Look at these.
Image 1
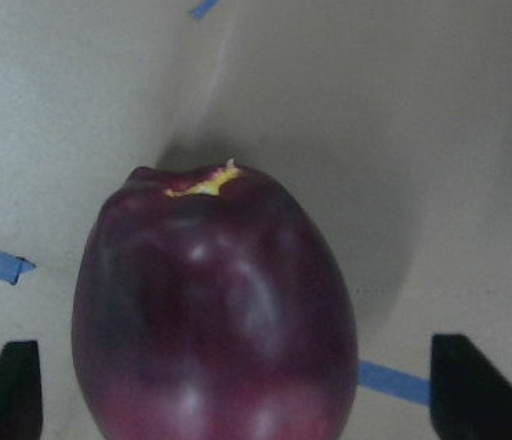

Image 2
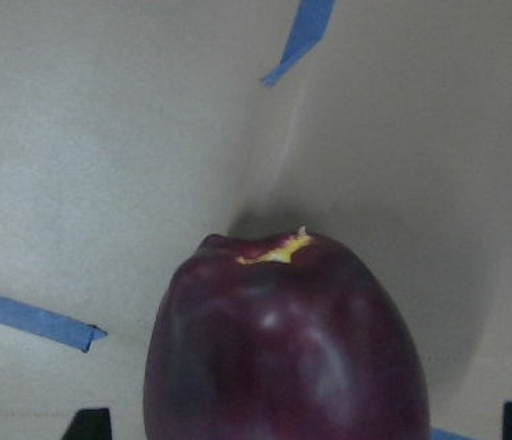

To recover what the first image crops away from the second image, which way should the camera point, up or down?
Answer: up
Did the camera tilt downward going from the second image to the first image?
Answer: yes
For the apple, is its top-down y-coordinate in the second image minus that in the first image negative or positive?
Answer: positive
